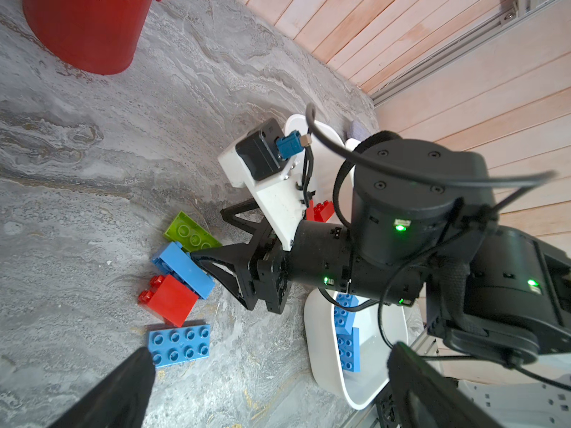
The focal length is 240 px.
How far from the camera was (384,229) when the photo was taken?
0.143m

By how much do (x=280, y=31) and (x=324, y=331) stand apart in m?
0.552

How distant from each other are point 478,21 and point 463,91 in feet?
0.498

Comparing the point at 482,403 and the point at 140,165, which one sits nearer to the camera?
the point at 140,165

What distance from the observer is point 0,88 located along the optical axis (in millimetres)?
187

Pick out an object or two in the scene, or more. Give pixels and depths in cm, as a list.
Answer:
- flat blue plate (180,345): 23.3 cm

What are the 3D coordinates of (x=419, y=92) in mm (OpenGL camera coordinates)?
(417, 356, -794)

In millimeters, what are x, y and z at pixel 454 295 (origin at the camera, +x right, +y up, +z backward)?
(110, -50, -163)

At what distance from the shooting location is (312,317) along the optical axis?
35.6 cm

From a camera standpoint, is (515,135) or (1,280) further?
(515,135)

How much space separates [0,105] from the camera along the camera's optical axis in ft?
0.607

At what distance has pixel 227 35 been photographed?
0.399m

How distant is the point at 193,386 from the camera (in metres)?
0.243

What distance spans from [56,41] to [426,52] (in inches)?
33.67

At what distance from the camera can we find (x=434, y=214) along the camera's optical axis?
0.422 feet

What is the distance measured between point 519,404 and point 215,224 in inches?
18.31

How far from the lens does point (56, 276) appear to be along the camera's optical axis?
18.6cm

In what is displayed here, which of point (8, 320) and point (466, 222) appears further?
point (8, 320)
